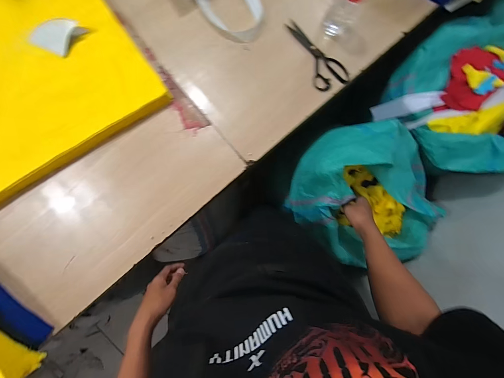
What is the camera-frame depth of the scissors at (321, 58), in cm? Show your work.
Edges: (292, 20), (325, 91)
Physical size across the line of sight ≈ 21.3 cm
Size in pixels = sqrt((325 - 292)^2 + (91 - 20)^2) = 78 px
Focal length ≈ 250 px
Depth = focal length * physical size / size in pixels = 250 * 21.3 / 78 = 68.3 cm
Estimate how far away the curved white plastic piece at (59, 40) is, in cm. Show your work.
Edges: (28, 40), (89, 30)
Physical size across the line of sight ≈ 13.9 cm
Size in pixels = sqrt((89 - 28)^2 + (40 - 30)^2) = 62 px
Depth = focal length * physical size / size in pixels = 250 * 13.9 / 62 = 56.0 cm
